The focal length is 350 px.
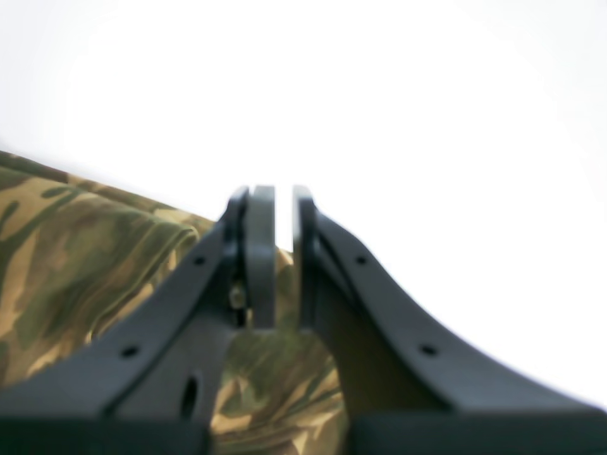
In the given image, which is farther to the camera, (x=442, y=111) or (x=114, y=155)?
(x=442, y=111)

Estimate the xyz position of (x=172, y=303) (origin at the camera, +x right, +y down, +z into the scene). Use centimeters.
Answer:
(-2.6, 1.5, 6.7)

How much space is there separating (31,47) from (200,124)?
0.14 m

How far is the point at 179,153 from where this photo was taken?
10.89 inches

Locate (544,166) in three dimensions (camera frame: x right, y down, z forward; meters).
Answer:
(0.269, -0.069, 0.406)

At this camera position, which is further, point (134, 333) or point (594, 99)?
point (594, 99)

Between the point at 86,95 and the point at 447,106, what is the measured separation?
13.50 inches

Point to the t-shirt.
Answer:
(2, 253)

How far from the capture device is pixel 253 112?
0.31 m

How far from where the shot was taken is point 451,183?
360 mm

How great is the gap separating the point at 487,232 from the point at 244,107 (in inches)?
10.61

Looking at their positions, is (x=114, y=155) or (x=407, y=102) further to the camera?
(x=407, y=102)

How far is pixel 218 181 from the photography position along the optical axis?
0.28 metres

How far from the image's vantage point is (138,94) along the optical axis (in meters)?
0.27

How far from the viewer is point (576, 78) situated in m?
0.46

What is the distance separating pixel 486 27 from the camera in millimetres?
419

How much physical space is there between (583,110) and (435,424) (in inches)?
21.70

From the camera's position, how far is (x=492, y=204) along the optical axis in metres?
0.37
